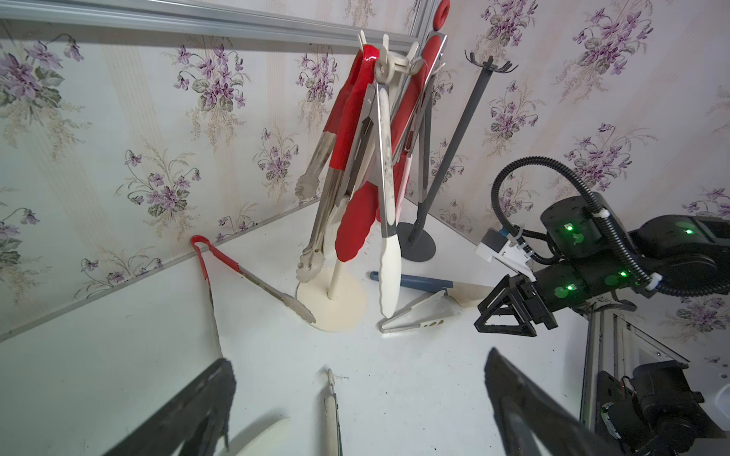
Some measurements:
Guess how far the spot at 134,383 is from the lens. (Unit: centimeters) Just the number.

35.0

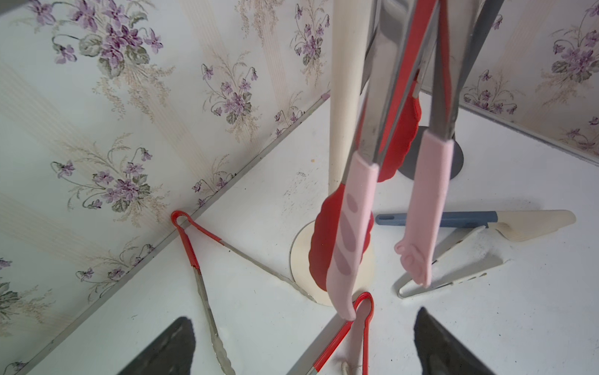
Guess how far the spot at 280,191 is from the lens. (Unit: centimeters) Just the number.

49.8

